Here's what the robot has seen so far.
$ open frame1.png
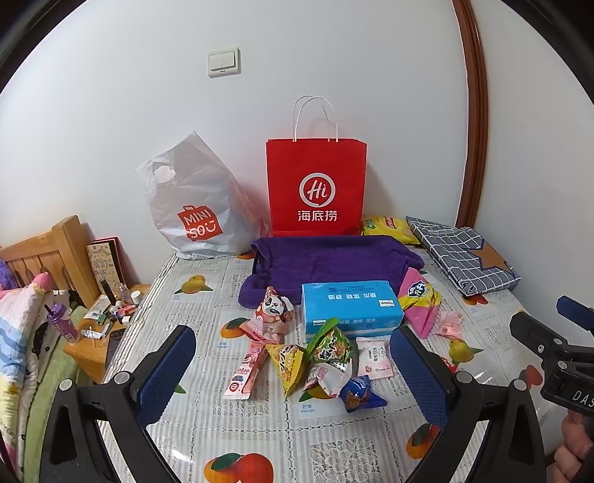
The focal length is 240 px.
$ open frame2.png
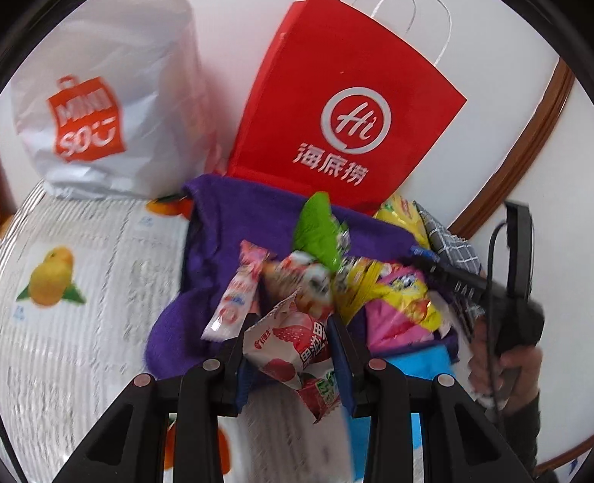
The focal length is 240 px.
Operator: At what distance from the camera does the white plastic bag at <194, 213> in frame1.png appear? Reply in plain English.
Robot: The camera is separated from the white plastic bag at <194, 213> in frame1.png by 498 millimetres.
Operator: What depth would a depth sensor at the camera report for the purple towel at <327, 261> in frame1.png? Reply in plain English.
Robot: The estimated depth of the purple towel at <327, 261> in frame1.png from the camera is 542 millimetres.
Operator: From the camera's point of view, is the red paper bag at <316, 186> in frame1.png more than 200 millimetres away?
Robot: Yes.
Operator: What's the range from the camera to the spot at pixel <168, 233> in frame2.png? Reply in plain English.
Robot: The estimated depth of the spot at pixel <168, 233> in frame2.png from the camera is 213 millimetres.
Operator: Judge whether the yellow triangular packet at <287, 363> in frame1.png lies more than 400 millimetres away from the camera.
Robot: No.
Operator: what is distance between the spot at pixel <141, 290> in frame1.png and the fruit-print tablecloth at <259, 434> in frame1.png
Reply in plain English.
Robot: The 3D distance between the spot at pixel <141, 290> in frame1.png and the fruit-print tablecloth at <259, 434> in frame1.png comes to 747 millimetres.
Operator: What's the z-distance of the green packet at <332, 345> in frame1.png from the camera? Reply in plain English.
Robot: The distance from the camera to the green packet at <332, 345> in frame1.png is 274 millimetres.
